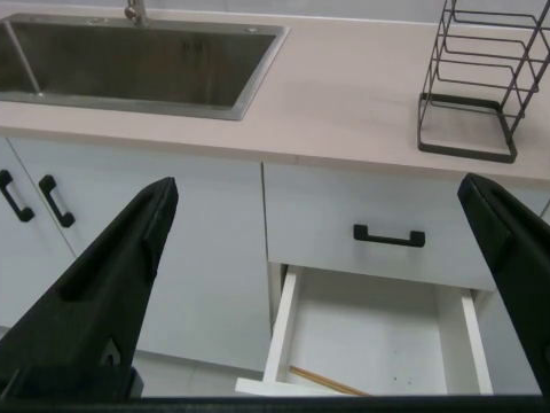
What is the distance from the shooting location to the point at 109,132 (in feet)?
1.69

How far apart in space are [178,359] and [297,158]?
2.516 ft

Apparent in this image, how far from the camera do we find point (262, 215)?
0.56 metres

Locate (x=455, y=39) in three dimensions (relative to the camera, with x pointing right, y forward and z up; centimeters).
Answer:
(39.6, 81.2, 36.6)

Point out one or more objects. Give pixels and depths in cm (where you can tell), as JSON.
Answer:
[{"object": "open drawer", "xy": [375, 333], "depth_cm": 71.9}, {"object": "thin wooden stick", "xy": [319, 380]}]

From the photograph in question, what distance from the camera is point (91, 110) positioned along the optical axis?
0.56m

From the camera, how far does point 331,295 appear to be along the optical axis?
780mm

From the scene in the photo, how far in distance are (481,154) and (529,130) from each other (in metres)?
0.12

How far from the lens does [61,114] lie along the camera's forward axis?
55.9 centimetres

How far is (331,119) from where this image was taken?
0.53 metres

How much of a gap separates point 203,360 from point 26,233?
47.6 centimetres

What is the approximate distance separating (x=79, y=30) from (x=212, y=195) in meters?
0.64

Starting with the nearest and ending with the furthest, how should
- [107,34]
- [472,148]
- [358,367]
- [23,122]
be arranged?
[472,148]
[23,122]
[358,367]
[107,34]

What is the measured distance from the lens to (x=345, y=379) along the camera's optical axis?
0.66 m

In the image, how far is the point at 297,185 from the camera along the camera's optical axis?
1.689 feet

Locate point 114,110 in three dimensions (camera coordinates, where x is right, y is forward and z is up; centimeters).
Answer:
(-23.2, 56.1, 13.8)

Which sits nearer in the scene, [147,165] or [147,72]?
[147,165]

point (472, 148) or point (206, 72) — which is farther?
point (206, 72)
